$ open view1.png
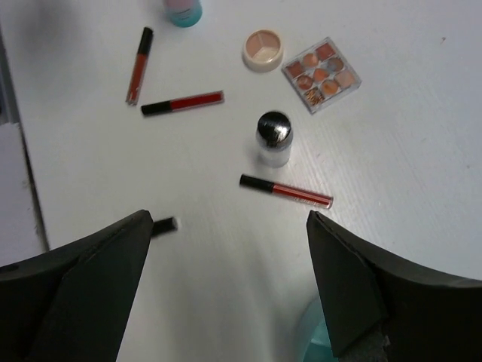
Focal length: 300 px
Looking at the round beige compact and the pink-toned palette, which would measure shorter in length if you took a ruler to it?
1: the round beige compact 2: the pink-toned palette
1
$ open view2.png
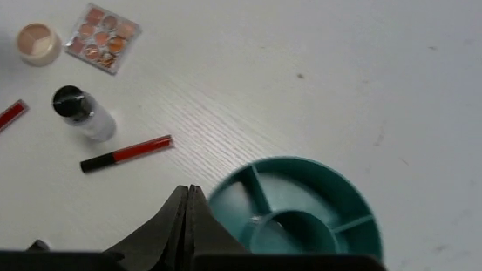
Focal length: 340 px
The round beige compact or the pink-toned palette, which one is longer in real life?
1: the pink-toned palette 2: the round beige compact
1
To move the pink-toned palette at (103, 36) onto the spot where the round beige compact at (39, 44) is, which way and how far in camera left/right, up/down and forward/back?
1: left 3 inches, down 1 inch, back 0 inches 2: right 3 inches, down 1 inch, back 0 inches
1
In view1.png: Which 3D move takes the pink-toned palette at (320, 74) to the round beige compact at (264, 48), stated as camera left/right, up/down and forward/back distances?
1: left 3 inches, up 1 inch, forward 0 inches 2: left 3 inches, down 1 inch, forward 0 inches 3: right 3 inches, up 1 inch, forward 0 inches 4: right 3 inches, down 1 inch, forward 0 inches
1
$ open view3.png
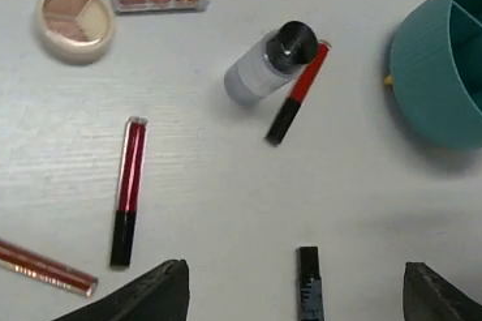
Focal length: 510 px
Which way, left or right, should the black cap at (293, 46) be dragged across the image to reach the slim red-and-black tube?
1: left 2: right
1
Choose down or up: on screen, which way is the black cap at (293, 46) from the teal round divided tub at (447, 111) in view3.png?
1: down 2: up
2
